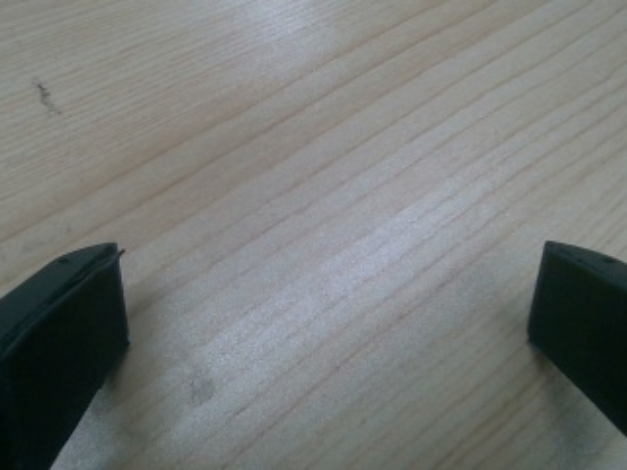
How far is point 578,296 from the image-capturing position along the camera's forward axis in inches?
3.06

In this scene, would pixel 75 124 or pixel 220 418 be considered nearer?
pixel 220 418

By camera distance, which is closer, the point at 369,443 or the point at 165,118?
the point at 369,443

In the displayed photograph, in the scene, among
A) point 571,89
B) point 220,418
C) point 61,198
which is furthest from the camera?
point 571,89

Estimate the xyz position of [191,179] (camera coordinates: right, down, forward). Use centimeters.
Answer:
(-3.4, -1.5, 11.4)

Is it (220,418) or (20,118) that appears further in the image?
(20,118)

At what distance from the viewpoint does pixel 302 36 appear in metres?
0.141

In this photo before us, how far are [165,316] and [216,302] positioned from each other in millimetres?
12

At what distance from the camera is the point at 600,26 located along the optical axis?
0.493 feet

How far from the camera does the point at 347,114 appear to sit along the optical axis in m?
0.127

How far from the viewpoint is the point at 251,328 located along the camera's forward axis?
0.097 metres

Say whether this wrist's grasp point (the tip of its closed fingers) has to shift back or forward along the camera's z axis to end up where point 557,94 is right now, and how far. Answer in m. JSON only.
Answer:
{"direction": "forward", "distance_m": 0.021}

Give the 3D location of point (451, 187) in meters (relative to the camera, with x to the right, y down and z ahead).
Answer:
(0.037, -0.013, 0.118)

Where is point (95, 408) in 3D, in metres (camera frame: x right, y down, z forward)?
(-0.047, 0.037, 0.087)

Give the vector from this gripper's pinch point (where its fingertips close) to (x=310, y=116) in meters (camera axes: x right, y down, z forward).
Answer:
(-0.002, -0.042, 0.012)

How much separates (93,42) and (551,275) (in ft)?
0.485

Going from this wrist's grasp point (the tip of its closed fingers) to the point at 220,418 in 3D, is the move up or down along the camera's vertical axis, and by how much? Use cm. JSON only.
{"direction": "down", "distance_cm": 3.1}

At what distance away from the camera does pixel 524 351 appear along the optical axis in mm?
99

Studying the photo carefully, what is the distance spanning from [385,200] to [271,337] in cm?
4.7

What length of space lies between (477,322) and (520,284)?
15mm

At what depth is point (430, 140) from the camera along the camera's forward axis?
12.4 cm

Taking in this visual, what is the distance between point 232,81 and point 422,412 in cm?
10.6

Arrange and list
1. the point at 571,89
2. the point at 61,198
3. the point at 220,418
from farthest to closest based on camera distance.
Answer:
the point at 571,89, the point at 61,198, the point at 220,418

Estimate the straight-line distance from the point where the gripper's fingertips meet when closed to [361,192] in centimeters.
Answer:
2.2

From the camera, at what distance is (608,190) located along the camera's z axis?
0.120m

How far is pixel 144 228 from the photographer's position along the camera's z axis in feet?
0.350

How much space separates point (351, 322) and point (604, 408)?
48mm
